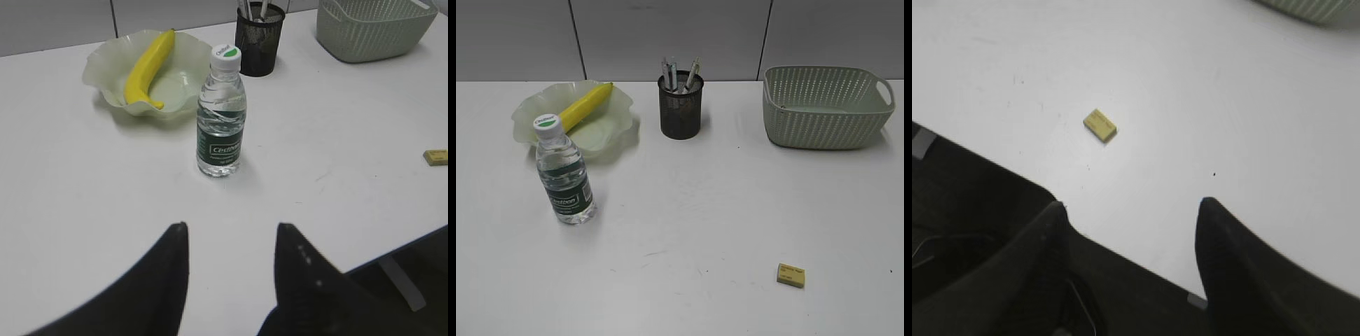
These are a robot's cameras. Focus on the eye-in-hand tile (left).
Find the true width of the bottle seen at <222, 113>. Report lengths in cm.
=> 5.5 cm
